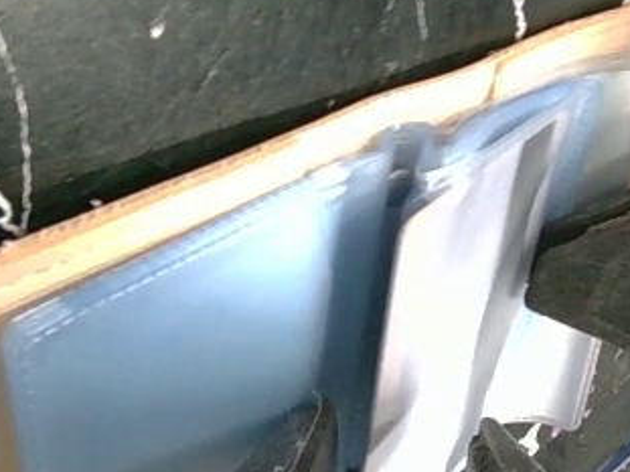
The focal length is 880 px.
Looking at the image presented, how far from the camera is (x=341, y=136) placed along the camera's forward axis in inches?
4.93

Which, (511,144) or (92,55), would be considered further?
(511,144)

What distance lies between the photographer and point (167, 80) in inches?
4.07

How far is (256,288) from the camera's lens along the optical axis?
123mm

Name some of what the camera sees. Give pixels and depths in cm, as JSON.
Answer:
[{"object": "open card holder", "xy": [144, 371], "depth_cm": 11.5}, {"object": "pale card", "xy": [458, 260], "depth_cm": 14.4}]

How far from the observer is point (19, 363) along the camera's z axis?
10.1 cm

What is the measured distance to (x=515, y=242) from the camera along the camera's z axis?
0.521 ft

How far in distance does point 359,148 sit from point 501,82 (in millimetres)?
32

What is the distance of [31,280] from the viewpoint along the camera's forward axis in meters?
0.099

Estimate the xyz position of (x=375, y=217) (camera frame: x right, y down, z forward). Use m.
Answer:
(0.010, -0.003, 0.135)

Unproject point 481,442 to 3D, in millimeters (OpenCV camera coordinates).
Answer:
(23, 29, 118)

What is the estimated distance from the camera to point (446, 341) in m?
0.154

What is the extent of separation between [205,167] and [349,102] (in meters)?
0.026

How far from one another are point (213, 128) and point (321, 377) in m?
0.049

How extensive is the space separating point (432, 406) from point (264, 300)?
5.1 cm

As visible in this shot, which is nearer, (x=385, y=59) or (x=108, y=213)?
(x=108, y=213)

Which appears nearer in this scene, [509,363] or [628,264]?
[628,264]

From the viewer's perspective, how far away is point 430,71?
13.7 cm
